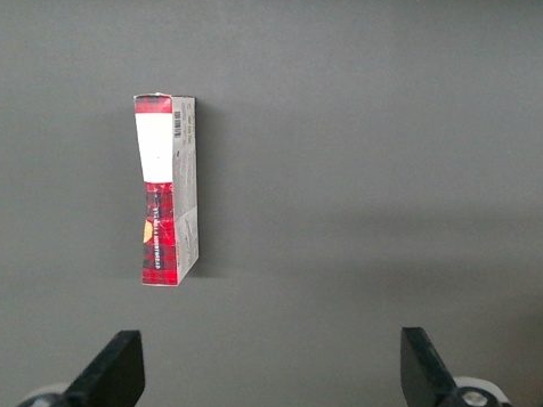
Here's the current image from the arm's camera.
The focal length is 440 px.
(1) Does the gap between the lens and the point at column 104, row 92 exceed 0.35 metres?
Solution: Yes.
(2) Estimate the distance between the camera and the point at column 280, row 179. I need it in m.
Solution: ~0.551 metres.
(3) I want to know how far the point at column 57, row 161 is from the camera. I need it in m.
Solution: ~0.562 metres.
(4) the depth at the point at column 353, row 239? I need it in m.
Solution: ~0.560 metres.
